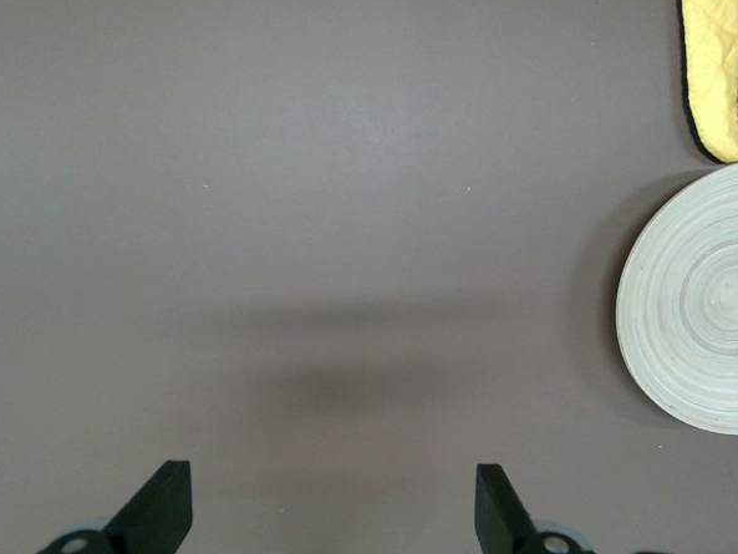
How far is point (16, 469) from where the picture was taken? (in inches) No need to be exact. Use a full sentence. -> The depth of point (16, 469) is 22 inches.
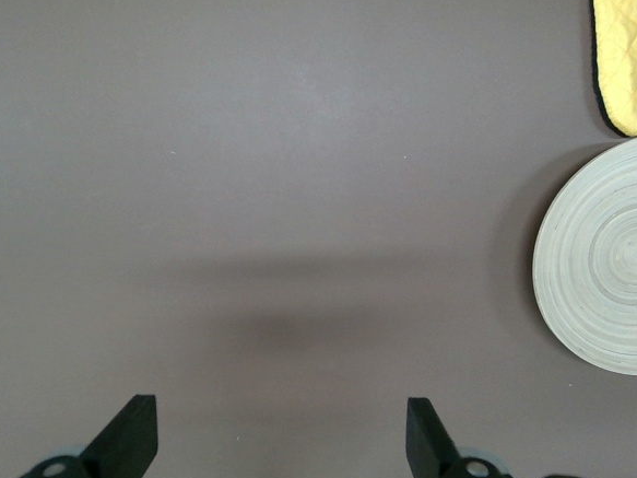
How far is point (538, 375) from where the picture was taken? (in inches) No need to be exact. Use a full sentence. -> The depth of point (538, 375) is 23 inches.
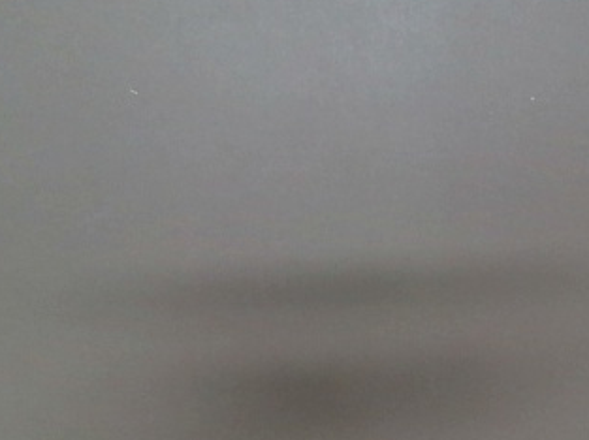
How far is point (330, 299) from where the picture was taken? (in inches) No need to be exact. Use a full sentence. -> The depth of point (330, 299) is 21 inches.
